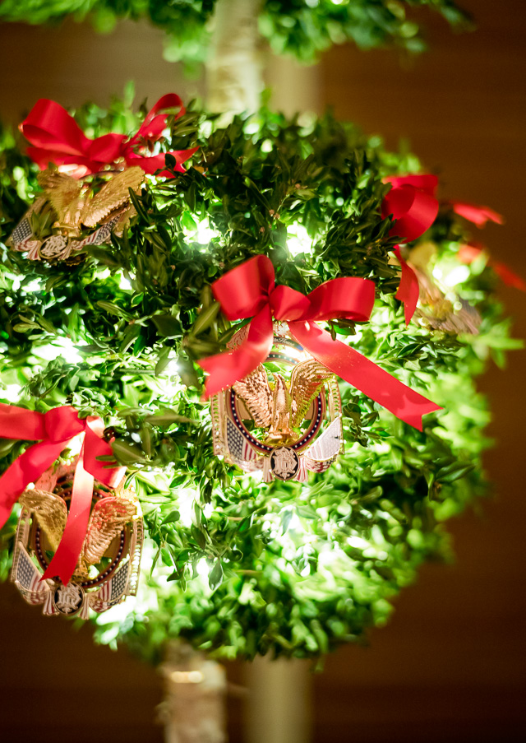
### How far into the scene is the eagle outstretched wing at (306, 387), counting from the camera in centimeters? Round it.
45cm

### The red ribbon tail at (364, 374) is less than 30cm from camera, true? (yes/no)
no

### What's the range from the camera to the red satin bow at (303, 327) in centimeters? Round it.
45cm

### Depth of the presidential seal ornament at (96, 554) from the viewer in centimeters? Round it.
45cm

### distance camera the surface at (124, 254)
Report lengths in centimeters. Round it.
45cm

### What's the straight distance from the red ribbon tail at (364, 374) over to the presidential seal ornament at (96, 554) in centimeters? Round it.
16cm

